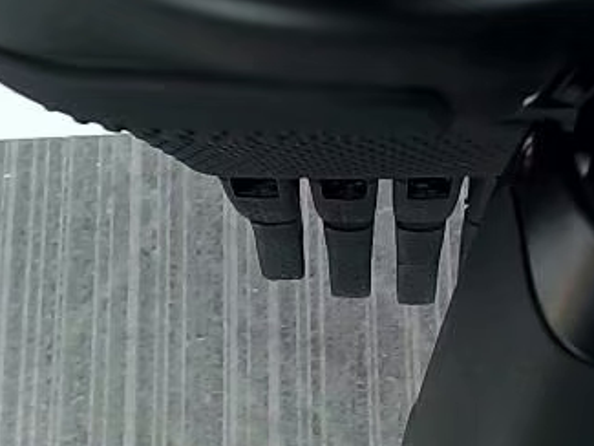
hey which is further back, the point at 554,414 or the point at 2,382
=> The farther one is the point at 2,382.
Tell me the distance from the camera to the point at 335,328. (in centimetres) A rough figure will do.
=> I'd say 60 centimeters.
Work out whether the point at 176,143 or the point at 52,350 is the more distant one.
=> The point at 52,350 is further.
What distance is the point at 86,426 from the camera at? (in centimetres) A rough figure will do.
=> Somewhere near 64 centimeters.
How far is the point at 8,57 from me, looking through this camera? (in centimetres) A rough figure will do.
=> I'd say 7 centimeters.
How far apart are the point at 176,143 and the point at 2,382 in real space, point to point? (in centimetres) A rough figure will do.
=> Roughly 69 centimeters.
